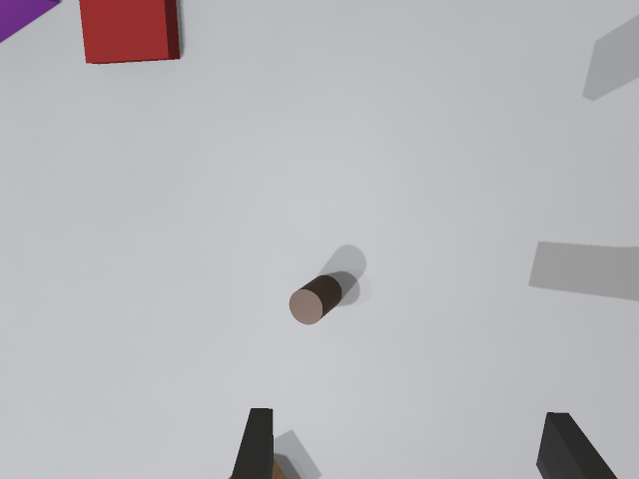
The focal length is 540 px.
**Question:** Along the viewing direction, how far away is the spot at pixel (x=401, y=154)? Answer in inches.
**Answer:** It's roughly 8.7 in from the lens.

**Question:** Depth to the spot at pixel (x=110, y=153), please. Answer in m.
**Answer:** The depth is 0.285 m.

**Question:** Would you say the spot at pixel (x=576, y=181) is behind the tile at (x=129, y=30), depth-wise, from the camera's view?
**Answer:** no

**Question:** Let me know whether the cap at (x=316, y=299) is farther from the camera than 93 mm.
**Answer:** yes

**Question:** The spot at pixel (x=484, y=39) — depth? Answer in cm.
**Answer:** Close to 19.9 cm.

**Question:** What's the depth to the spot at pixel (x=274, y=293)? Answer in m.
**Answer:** About 0.262 m from the camera.

